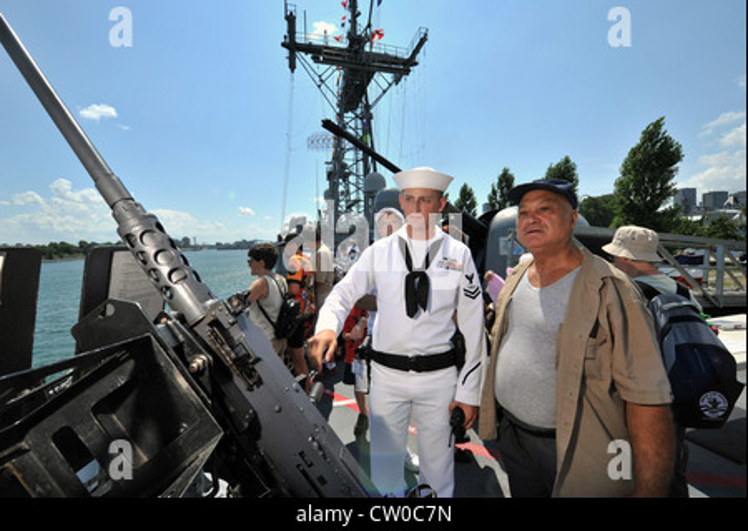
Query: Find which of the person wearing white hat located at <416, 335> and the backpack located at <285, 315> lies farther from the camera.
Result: I'd go with the backpack.
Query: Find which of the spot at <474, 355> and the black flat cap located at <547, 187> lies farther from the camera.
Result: I'd go with the spot at <474, 355>.
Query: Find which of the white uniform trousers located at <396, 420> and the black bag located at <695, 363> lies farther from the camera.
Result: I'd go with the white uniform trousers.
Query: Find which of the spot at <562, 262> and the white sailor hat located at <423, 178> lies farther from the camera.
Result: I'd go with the white sailor hat located at <423, 178>.
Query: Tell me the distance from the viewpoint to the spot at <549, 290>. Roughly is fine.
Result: Depth: 130 centimeters.
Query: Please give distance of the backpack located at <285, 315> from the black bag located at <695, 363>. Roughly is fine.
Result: ~215 centimeters
